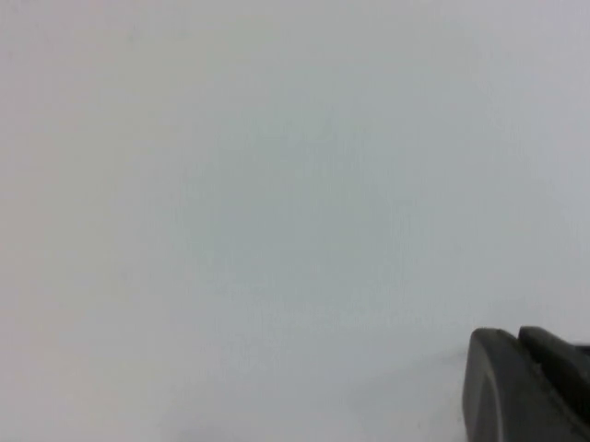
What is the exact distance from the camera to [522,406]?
0.270ft

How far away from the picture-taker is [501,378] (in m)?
0.092

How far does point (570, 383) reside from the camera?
3.57 inches

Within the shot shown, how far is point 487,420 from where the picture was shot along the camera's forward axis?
102 millimetres

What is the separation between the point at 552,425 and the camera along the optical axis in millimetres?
77
